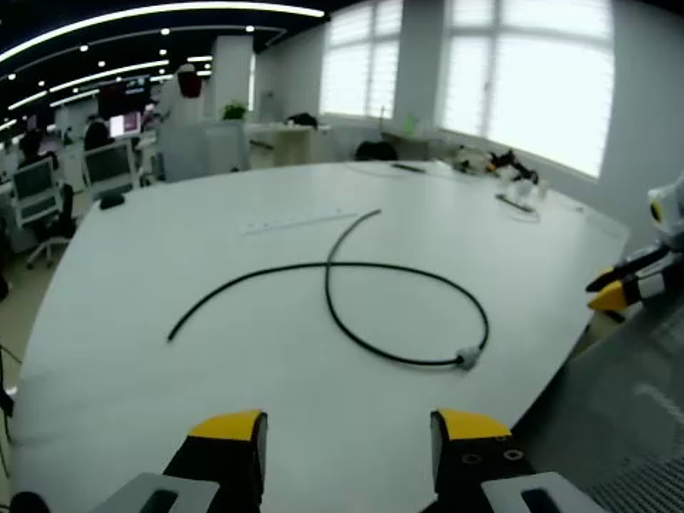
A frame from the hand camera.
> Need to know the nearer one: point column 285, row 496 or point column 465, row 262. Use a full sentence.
Between point column 285, row 496 and point column 465, row 262, the one more in the foreground is point column 285, row 496.
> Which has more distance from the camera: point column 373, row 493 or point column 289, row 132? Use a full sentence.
Between point column 289, row 132 and point column 373, row 493, the object deeper in the scene is point column 289, row 132.
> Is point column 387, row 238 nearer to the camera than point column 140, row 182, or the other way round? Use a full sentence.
In this photo, of point column 140, row 182 and point column 387, row 238, the one closer to the camera is point column 387, row 238.
